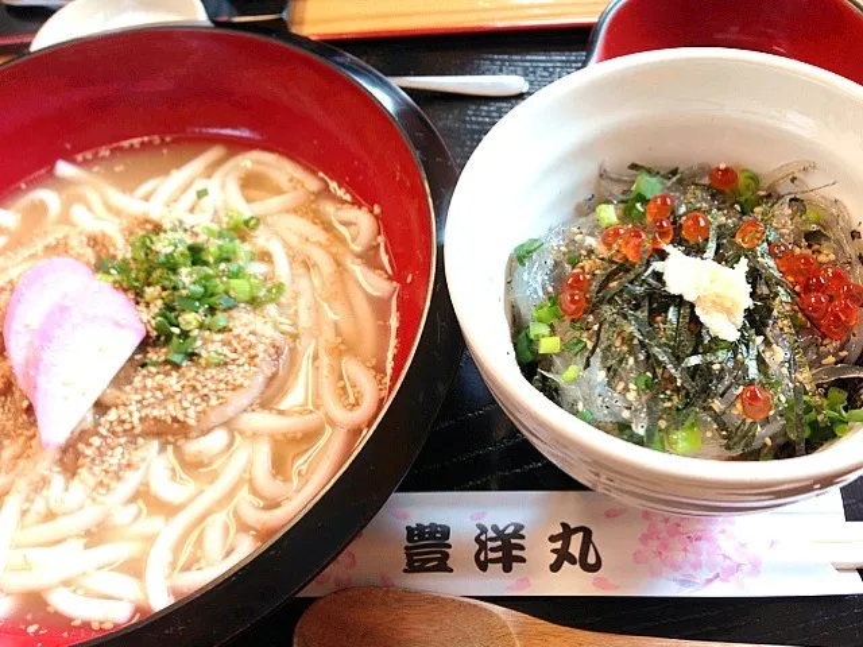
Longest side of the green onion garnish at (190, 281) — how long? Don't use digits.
Five centimetres
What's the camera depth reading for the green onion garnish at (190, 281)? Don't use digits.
Thirty-six centimetres
